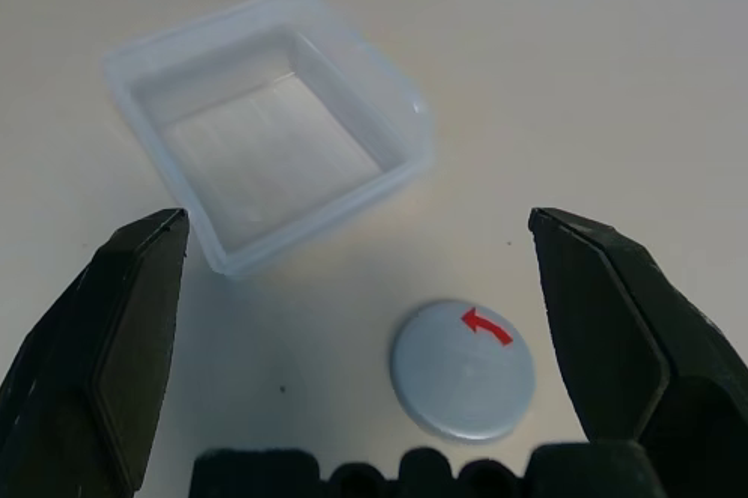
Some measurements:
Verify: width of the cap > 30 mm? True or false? True.
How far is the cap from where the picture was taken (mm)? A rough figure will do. Around 218 mm.
